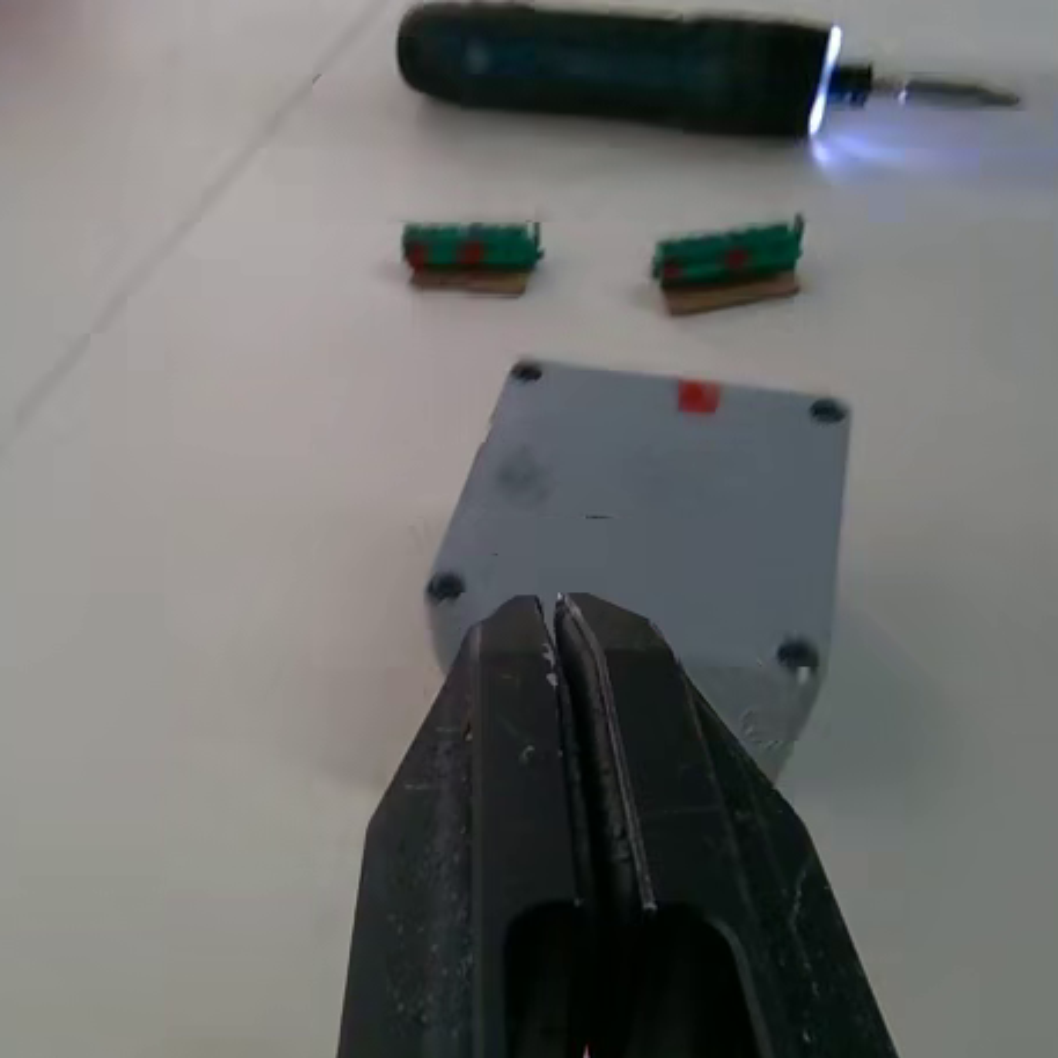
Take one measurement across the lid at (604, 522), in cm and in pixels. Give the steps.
Actual span ≈ 7.4 cm
Edges: (468, 477), (835, 598)
Span in pixels = sqrt((835 - 468)^2 + (598 - 477)^2) = 386 px
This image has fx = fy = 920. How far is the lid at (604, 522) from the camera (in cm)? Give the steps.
Depth = focal length * actual span / span in pixels = 920 * 7.4 / 386 = 17.6 cm
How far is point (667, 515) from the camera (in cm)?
17.8
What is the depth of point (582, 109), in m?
0.358
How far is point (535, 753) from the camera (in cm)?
6.7
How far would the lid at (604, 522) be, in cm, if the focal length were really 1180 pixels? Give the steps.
Depth = focal length * actual span / span in pixels = 1180 * 7.4 / 386 = 22.6 cm
